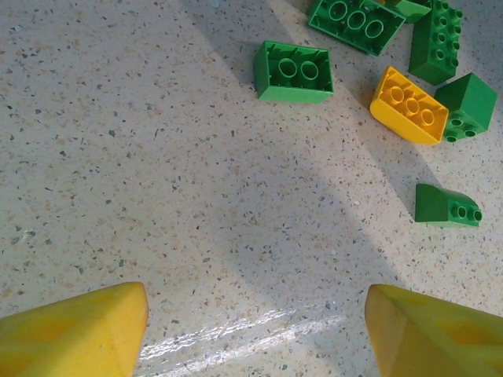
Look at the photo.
Suppose the image were accidentally flipped horizontally. Would the small green brick seen at (x=446, y=208) then show up to the right or left of the green lego seen at (x=294, y=74)? Answer: left
Would sliding the green lego seen at (x=294, y=74) leftward in the image start closing the horizontal gap to the orange lego seen at (x=402, y=106)? Answer: no
To crop the orange lego seen at (x=402, y=106) out of the photo while keeping the small green brick seen at (x=446, y=208), which edge should you trim from: bottom or top? Answer: top
